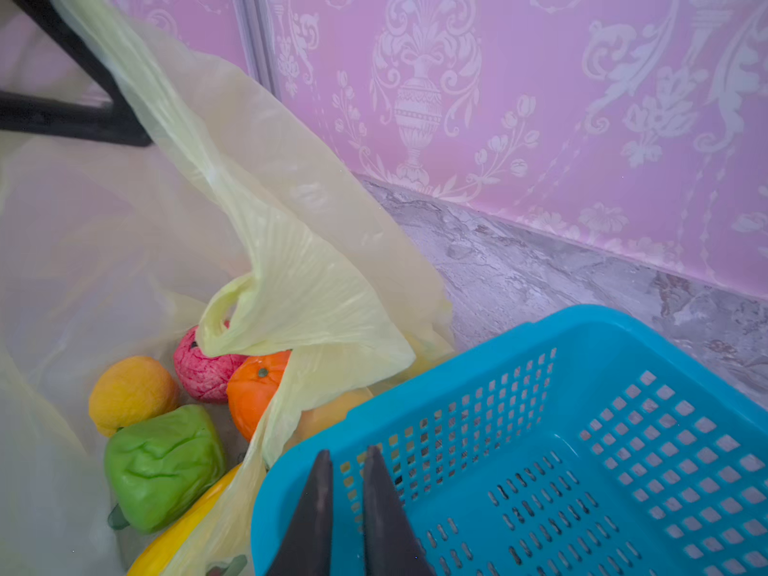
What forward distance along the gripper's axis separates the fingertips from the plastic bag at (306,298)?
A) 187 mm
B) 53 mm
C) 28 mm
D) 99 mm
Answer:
B
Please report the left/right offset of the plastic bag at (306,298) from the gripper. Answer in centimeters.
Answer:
left: 1.5 cm
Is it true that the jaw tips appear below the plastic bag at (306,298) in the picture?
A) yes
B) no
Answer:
A
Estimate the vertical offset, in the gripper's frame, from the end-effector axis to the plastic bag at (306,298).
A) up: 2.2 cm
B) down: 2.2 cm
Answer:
A
